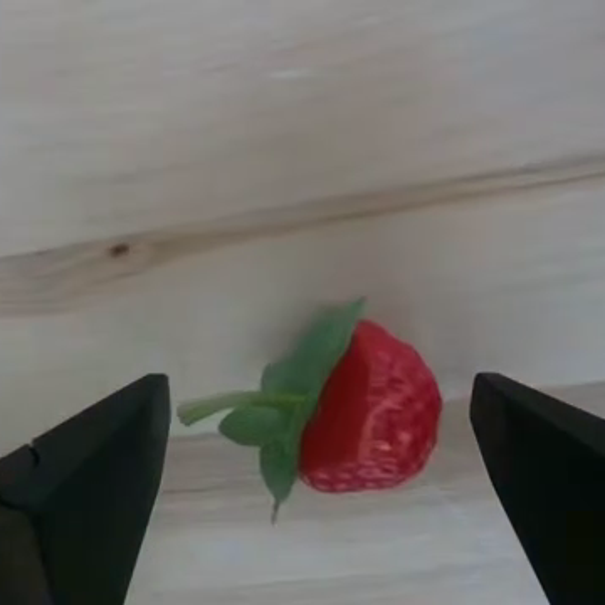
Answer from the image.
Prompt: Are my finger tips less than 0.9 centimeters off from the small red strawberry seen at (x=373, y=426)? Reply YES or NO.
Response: NO

